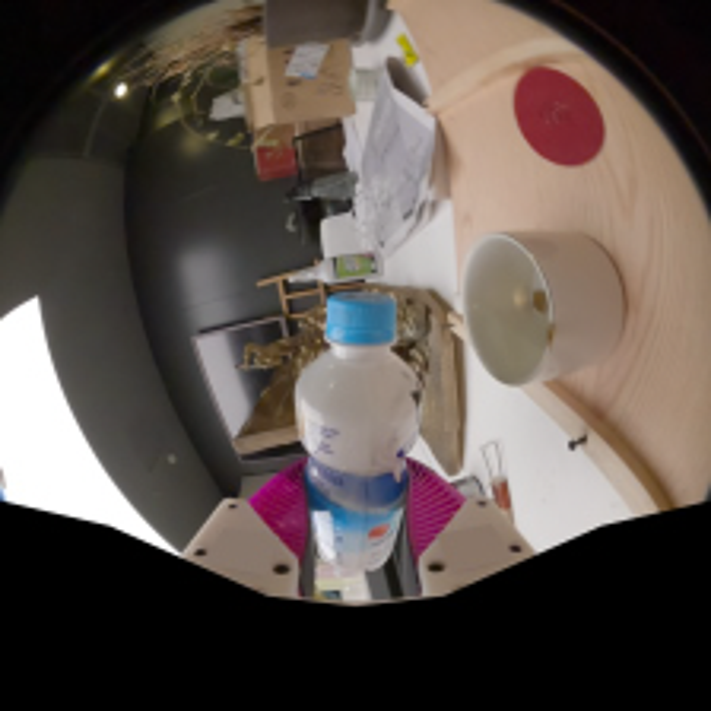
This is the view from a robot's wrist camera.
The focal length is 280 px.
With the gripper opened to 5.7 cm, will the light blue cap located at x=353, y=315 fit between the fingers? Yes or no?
yes
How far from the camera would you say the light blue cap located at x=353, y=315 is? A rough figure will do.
10 cm
